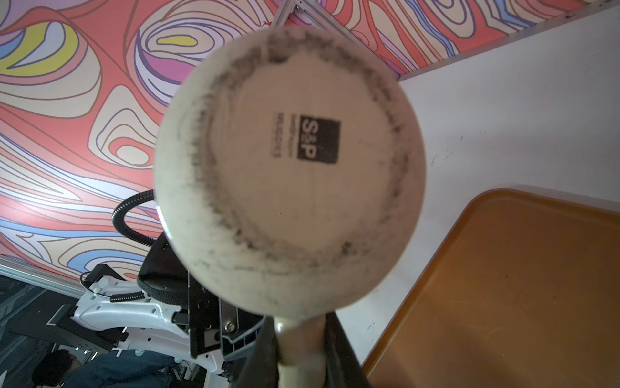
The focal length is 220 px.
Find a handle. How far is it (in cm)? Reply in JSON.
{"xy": [300, 348], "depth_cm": 7.1}
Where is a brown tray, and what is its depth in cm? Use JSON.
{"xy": [507, 316], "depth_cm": 21.2}
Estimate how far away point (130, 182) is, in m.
0.646
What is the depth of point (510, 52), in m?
0.347
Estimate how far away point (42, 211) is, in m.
0.620
